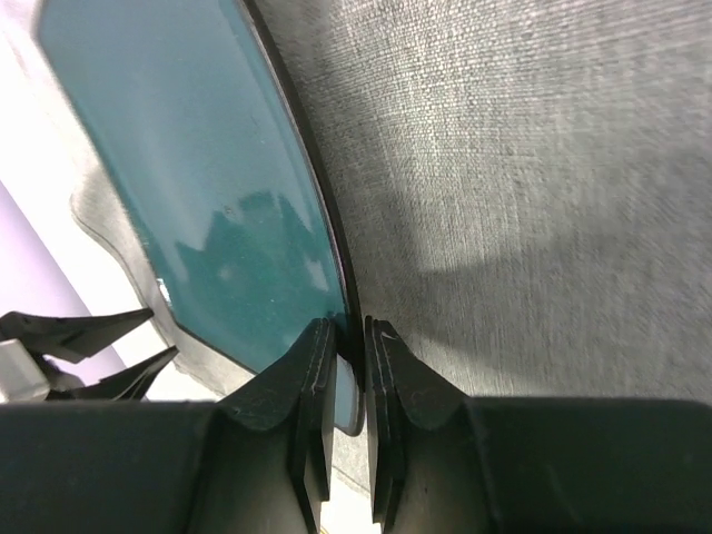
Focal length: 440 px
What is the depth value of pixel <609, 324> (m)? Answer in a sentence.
It's about 0.099 metres away.
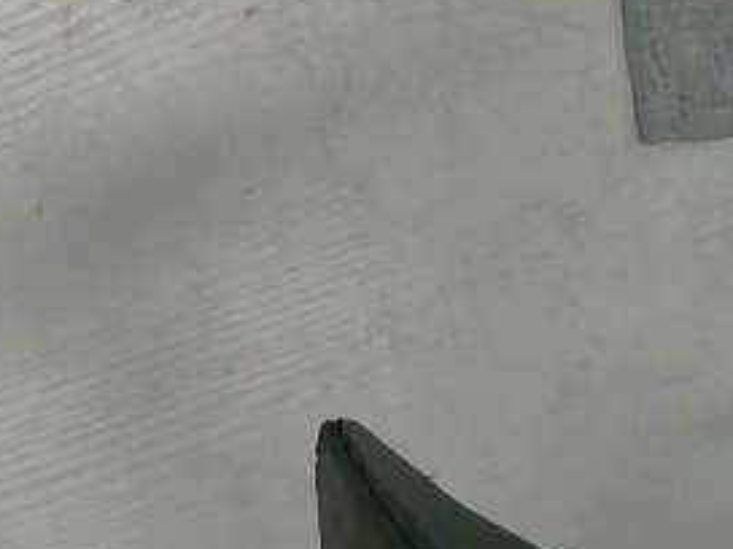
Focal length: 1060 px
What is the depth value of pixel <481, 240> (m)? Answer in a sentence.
It's about 0.301 metres away.
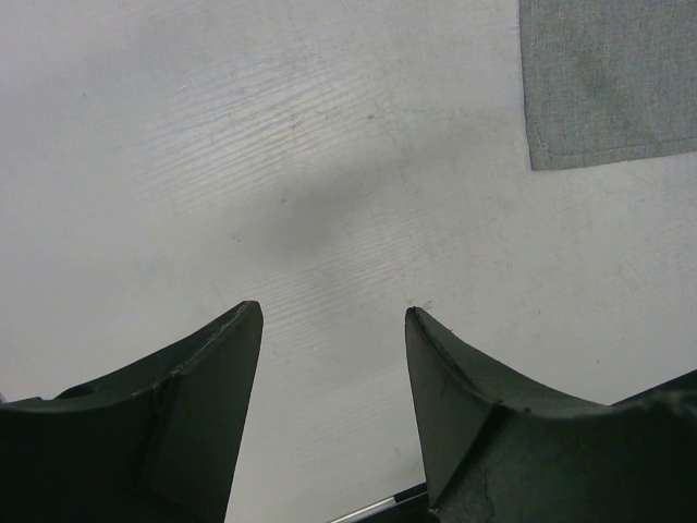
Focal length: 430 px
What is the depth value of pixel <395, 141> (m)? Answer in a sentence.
It's about 0.265 metres away.
